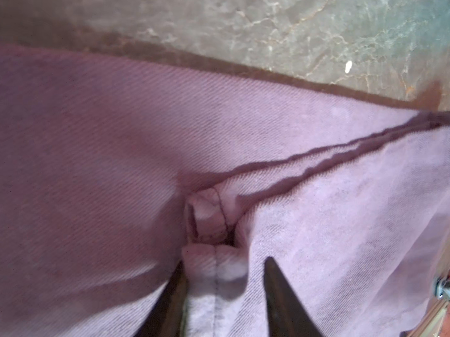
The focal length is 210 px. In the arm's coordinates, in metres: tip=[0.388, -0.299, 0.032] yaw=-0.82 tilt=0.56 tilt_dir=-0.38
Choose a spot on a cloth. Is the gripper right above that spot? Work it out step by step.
Cloth: at (109, 165)
Spot straight below the gripper: (226, 270)
Error right in the image ≈ -0.040 m
Error up in the image ≈ 0.050 m
Image right, in the arm's axes = (cos(yaw), sin(yaw)) = (cos(-0.82), sin(-0.82)) = (0.682, -0.731)
Image up, in the arm's axes = (-sin(yaw), cos(yaw)) = (0.731, 0.682)
Move = error right · image right + error up · image up = -0.040 · (0.682, -0.731) + 0.050 · (0.731, 0.682) = (0.009, 0.063) m
Goal = tip + move = (0.388, -0.299) + (0.009, 0.063) = (0.397, -0.236) m
Distance to move = √(0.009² + 0.063²) = 0.064 m
Lined up (within 0.02 m)? 0.064 ≥ 0.02, so no
